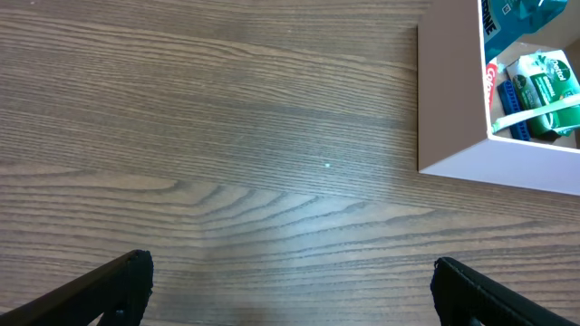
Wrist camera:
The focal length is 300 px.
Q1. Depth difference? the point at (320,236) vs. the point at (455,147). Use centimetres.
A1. 3.9

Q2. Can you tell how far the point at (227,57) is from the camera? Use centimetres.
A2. 31.7

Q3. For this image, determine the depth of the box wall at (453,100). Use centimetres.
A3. 24.8

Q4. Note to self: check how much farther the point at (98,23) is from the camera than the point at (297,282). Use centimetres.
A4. 5.3

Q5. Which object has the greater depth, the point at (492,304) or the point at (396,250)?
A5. point at (396,250)

